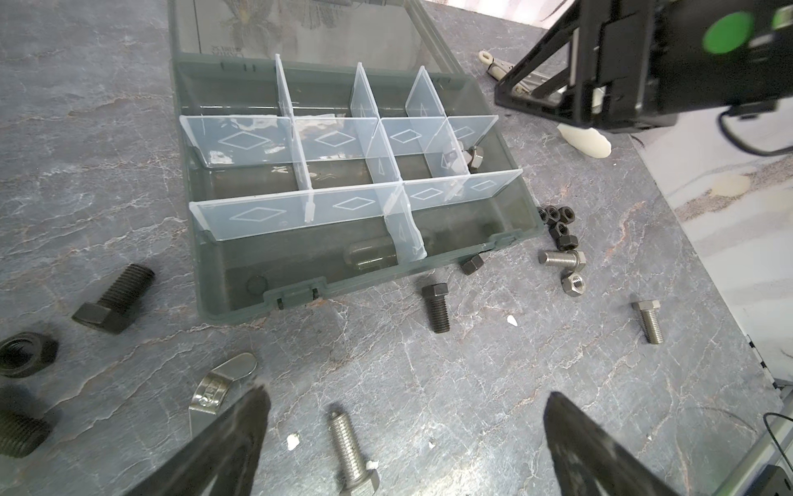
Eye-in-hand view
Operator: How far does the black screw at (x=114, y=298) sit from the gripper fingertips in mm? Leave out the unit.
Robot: 198
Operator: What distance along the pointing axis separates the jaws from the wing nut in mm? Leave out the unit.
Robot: 58
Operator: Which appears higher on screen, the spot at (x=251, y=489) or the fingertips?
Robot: the fingertips
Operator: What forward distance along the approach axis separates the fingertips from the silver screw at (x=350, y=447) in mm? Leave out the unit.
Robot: 53
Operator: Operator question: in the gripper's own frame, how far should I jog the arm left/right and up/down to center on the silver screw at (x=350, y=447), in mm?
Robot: left 37, down 117
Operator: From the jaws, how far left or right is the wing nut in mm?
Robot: left 119
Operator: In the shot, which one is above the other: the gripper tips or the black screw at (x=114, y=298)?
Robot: the black screw at (x=114, y=298)
